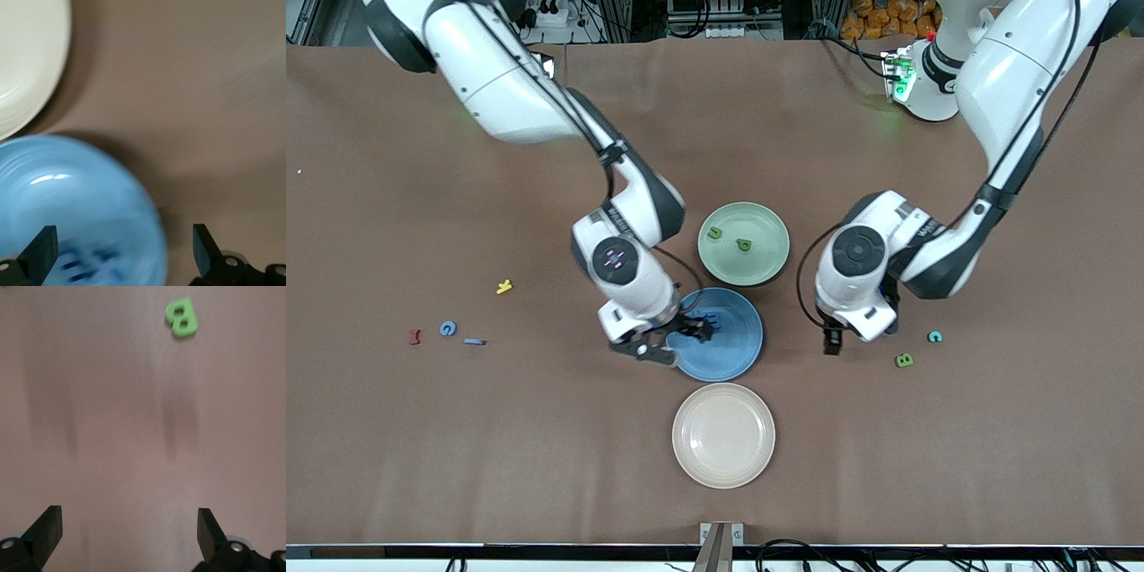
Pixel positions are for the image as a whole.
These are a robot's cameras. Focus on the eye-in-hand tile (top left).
| delta to the blue letter seen at (89, 264) (gripper frame) | left by 4 centimeters, then down by 6 centimeters, then forward by 5 centimeters |
